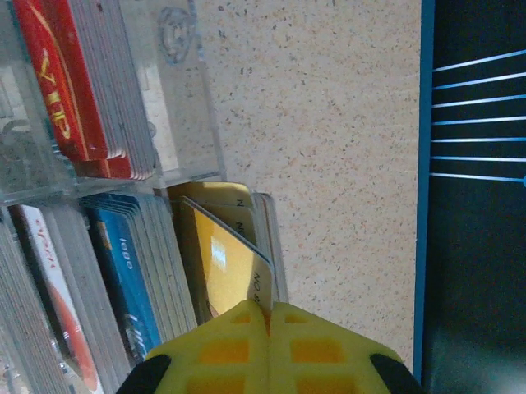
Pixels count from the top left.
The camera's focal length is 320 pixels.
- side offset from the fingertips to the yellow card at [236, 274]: Left by 1.0 centimeters
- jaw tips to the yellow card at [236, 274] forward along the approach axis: 0.9 centimeters
